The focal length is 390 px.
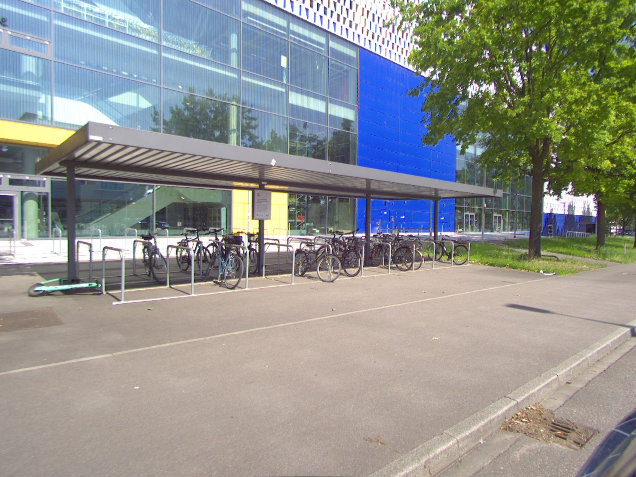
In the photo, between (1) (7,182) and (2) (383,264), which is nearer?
(2) (383,264)

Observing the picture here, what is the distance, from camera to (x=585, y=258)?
19438 mm

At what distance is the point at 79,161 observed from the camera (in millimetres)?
7113

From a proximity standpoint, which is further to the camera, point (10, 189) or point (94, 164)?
point (10, 189)

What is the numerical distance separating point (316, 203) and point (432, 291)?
3833 cm

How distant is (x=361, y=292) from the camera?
7910 millimetres

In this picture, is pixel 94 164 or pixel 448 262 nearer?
pixel 94 164

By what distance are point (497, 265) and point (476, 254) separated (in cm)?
186

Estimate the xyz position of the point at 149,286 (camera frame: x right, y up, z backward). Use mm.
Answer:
(-3482, -944, -8080)

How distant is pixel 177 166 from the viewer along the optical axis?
26.0 feet

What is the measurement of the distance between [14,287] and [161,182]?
171 inches

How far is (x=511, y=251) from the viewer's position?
2009 centimetres

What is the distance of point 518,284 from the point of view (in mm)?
10332

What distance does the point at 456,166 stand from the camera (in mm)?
44113

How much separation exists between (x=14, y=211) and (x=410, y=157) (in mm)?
31106

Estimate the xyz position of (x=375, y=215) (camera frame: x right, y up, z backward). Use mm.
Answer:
(5060, 1960, -34696)

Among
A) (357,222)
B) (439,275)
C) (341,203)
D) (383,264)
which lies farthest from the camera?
(341,203)

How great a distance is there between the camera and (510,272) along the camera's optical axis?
1265cm

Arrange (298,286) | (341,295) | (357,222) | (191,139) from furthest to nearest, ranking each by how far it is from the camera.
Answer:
(357,222) > (298,286) > (341,295) > (191,139)

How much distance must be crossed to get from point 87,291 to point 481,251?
17150 mm

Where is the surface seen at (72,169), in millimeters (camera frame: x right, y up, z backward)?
(-5482, 1480, -8677)

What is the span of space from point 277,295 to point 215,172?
129 inches

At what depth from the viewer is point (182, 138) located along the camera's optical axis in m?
5.99
